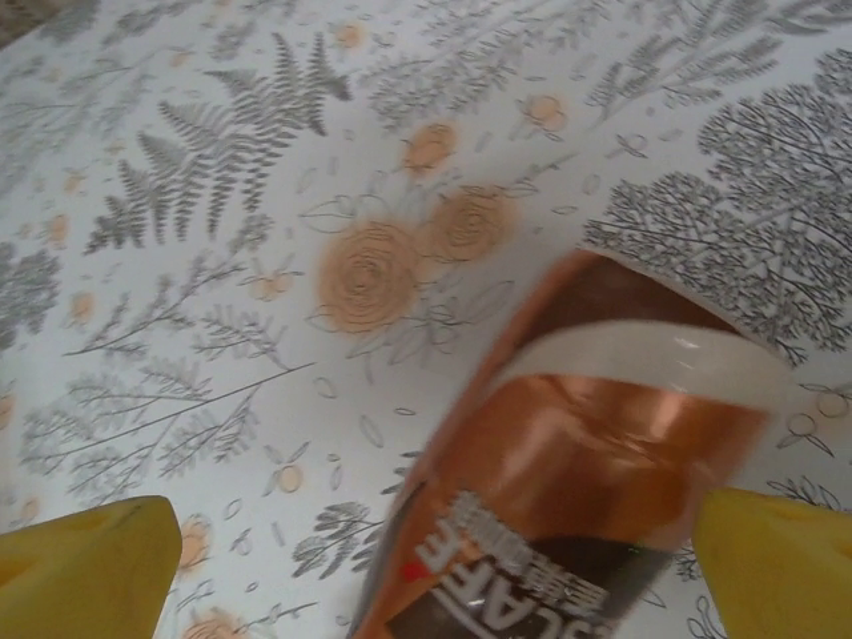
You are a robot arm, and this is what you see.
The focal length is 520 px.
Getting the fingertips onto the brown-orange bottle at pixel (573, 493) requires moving 2.2 centimeters right, 1.0 centimeters up and 0.5 centimeters back.
